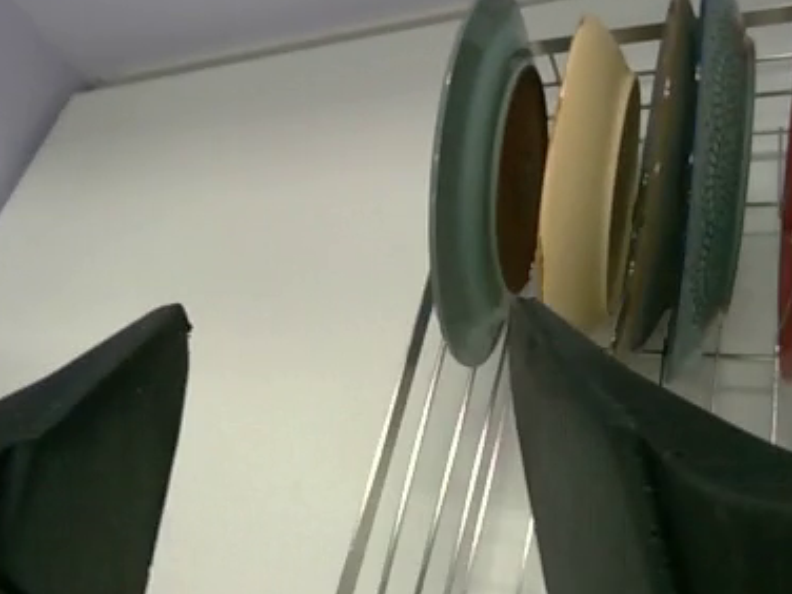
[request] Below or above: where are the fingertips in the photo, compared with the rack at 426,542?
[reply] above
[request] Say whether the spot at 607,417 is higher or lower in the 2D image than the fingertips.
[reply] lower
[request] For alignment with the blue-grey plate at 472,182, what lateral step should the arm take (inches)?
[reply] 2.1 inches to the right
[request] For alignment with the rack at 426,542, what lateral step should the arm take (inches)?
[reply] 1.4 inches to the right
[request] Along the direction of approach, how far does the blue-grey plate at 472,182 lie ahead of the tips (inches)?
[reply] ~7.3 inches
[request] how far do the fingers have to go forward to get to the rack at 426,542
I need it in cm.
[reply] ~8.2 centimeters
